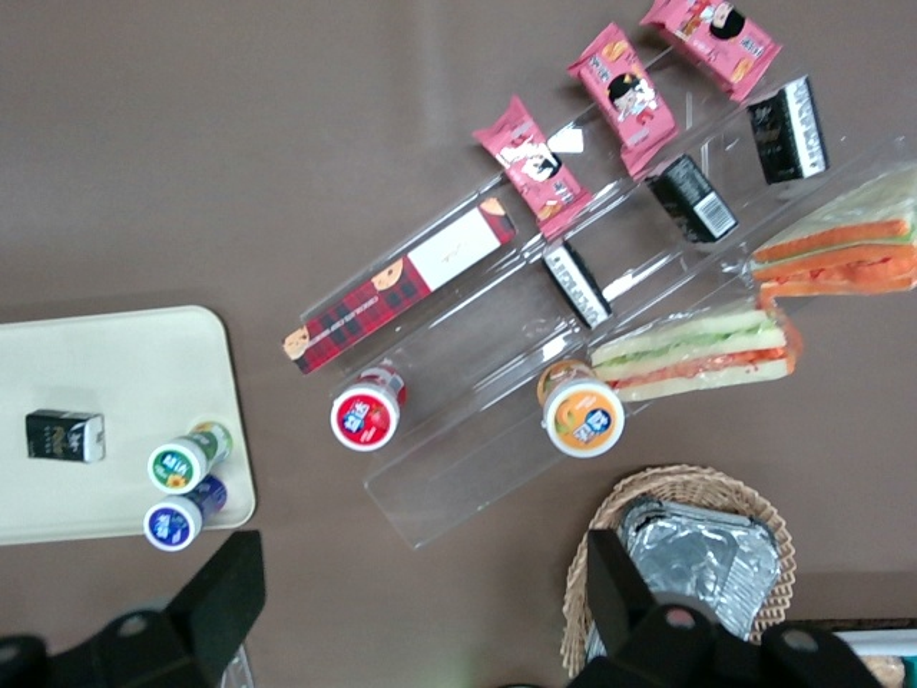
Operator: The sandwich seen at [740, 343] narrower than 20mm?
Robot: no
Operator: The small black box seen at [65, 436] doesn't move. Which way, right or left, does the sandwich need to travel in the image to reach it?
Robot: left
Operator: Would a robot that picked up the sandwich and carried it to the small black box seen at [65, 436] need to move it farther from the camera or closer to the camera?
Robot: farther
